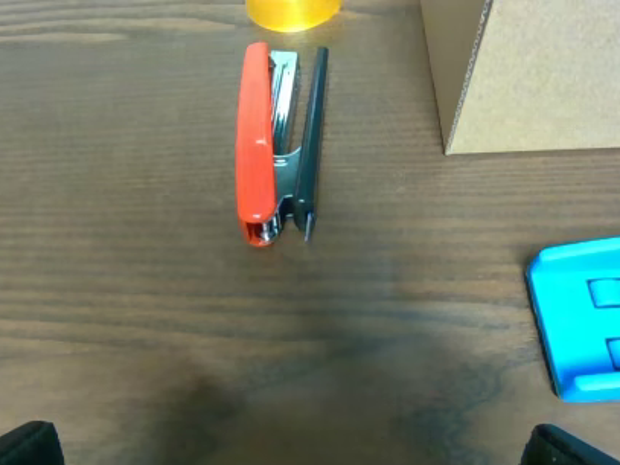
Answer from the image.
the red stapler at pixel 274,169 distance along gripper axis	128 millimetres
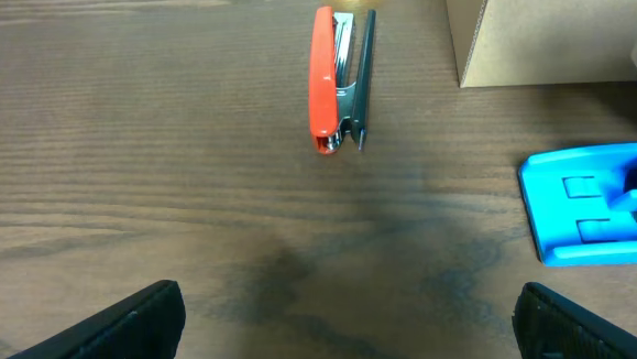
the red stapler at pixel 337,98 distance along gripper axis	127 millimetres
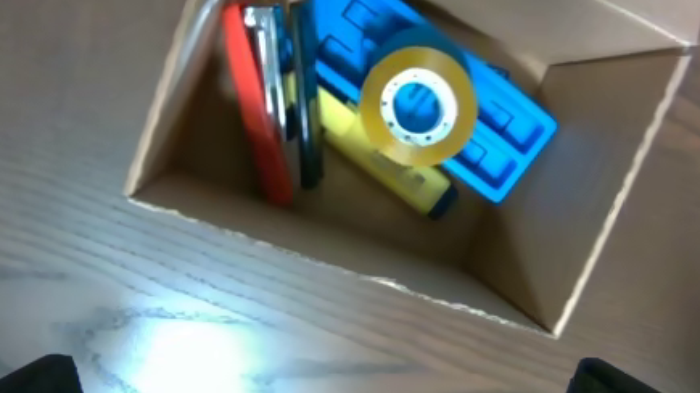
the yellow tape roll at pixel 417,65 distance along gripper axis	169 millimetres
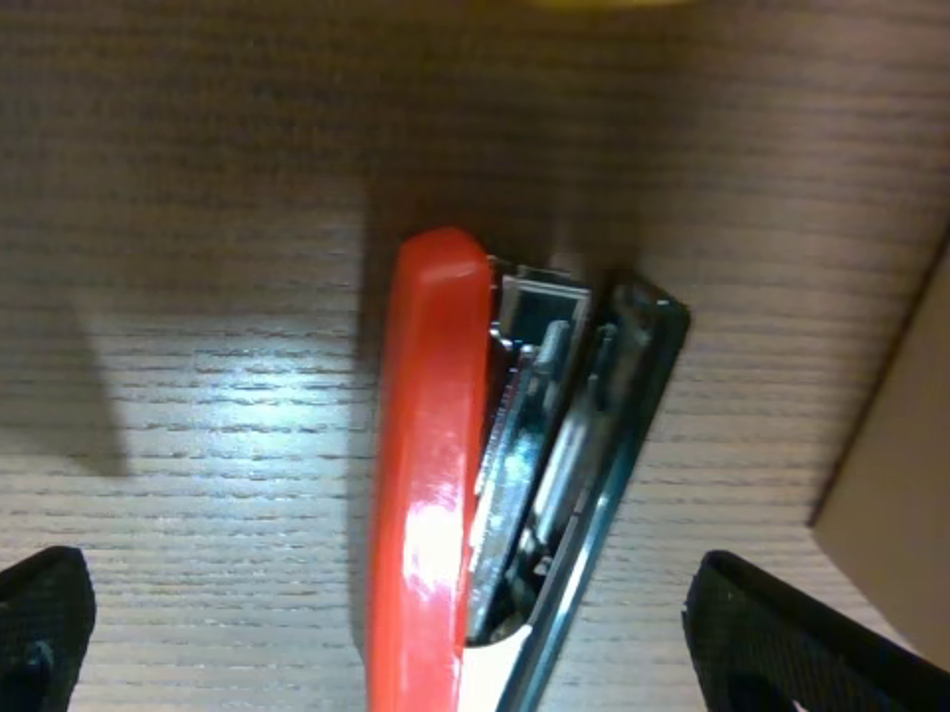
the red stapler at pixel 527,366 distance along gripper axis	13 millimetres
